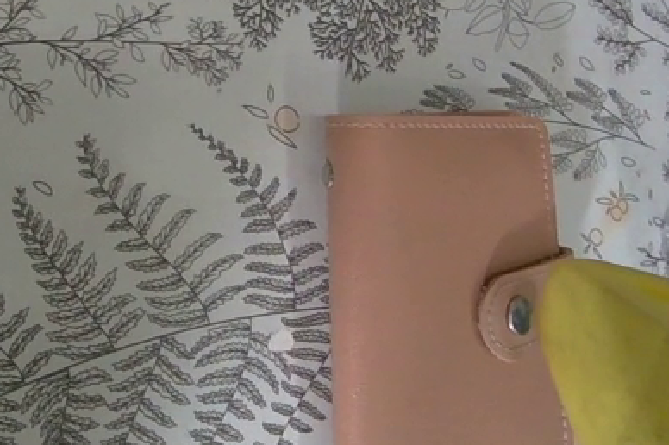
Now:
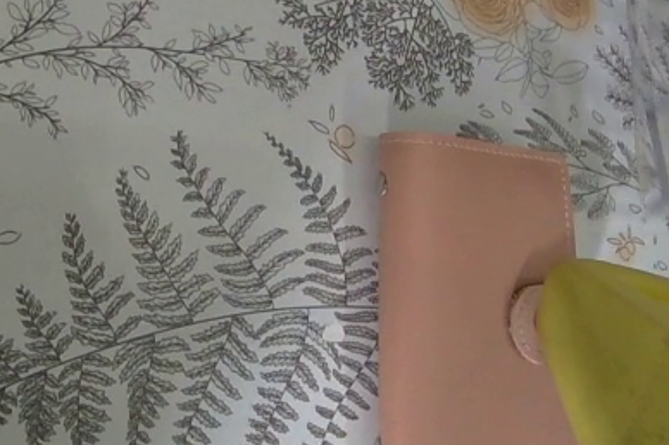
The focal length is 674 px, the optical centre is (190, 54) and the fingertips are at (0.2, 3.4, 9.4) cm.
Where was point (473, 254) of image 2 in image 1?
[435, 247]
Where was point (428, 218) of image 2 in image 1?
[380, 212]
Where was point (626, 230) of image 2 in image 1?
[618, 187]
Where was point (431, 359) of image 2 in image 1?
[388, 370]
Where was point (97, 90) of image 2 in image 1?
out of view
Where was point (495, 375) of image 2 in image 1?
[463, 378]
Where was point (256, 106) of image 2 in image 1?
[178, 95]
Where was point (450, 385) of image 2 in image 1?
[411, 396]
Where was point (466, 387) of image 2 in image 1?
[429, 395]
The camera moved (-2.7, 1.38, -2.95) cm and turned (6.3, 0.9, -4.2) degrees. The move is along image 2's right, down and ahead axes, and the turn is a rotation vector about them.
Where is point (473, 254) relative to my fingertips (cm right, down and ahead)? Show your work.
Match in image 1: (435, 247)
Lens distortion: small
Corrected for the turn = (435, 247) rotated by (-6.3, -0.9, 4.2) degrees = (415, 347)
Shift in y = 347 - 254 = 93 px
Pixels from centre = 347 - 54 = 293 px
Depth = (focal length * move down - pixels from centre * move ahead) / shift = (674 * 1.38 - 293 * (-2.95)) / 93 = (930.12 - (-864.35)) / 93 = 1794.47 / 93 = 19.3 cm
Right of the camera = (x - centre x) * depth / focal length = (473 - 190) * 19.3 / 674 = 8.1 cm
Down from the camera = (y - centre y) * depth / focal length = (254 - 54) * 19.3 / 674 = 5.7 cm
From the fingertips = (right, down, depth) - fingertips = (8.1, 5.7, 19.3) - (0.2, 3.4, 9.4) = (7.9, 2.3, 9.9) cm
Between the fingers? no
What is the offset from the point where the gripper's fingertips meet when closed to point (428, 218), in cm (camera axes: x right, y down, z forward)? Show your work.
Match in image 1: (380, 212)
Lens distortion: small
Corrected for the turn = (380, 212) rotated by (-6.3, -0.9, 4.2) degrees = (360, 305)
Shift in y = 305 - 218 = 87 px
Pixels from centre = 305 - 54 = 251 px
Depth = (focal length * move down - pixels from centre * move ahead) / shift = (674 * 1.38 - 251 * (-2.95)) / 87 = (930.12 - (-740.45)) / 87 = 1670.57 / 87 = 19.2 cm
Right of the camera = (x - centre x) * depth / focal length = (428 - 190) * 19.2 / 674 = 6.8 cm
Down from the camera = (y - centre y) * depth / focal length = (218 - 54) * 19.2 / 674 = 4.7 cm
From the fingertips = (right, down, depth) - fingertips = (6.8, 4.7, 19.2) - (0.2, 3.4, 9.4) = (6.6, 1.3, 9.8) cm
Between the fingers? no
